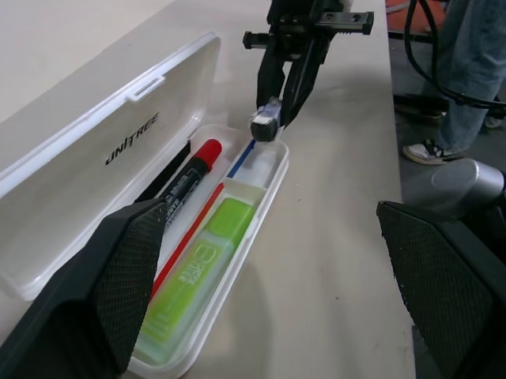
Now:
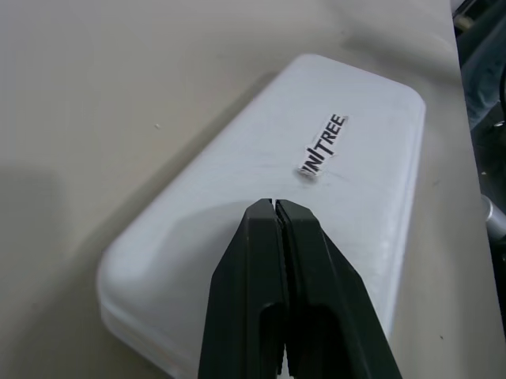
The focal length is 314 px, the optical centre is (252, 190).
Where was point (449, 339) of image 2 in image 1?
[327, 299]
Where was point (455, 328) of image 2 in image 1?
[335, 290]
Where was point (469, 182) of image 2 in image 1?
[372, 175]
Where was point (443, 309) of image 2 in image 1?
[324, 279]
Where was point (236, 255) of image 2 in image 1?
on the gripper
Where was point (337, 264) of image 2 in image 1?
on the gripper
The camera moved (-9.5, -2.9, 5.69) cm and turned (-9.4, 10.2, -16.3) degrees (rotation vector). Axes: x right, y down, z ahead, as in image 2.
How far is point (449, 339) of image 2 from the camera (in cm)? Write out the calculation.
Match in image 1: (327, 299)
Lens distortion: small
Corrected for the turn = (327, 299) rotated by (9.4, -10.2, 16.3) degrees = (244, 251)
Shift in x = 244 - 449 = -205 px
Pixels from centre = 244 - 252 = -8 px
Depth = (focal length * move right - pixels from centre * move ahead) / shift = (314 * (-9.5) - (-8) * 5.69) / (-205) = (-2983 - (-45.52)) / (-205) = -2937.48 / (-205) = 14.3 cm
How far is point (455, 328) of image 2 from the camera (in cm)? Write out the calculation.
Match in image 1: (335, 290)
Lens distortion: small
Corrected for the turn = (335, 290) rotated by (9.4, -10.2, 16.3) degrees = (254, 245)
Shift in x = 254 - 455 = -201 px
Pixels from centre = 254 - 252 = 2 px
Depth = (focal length * move right - pixels from centre * move ahead) / shift = (314 * (-9.5) - 2 * 5.69) / (-201) = (-2983 - 11.38) / (-201) = -2994.38 / (-201) = 14.9 cm
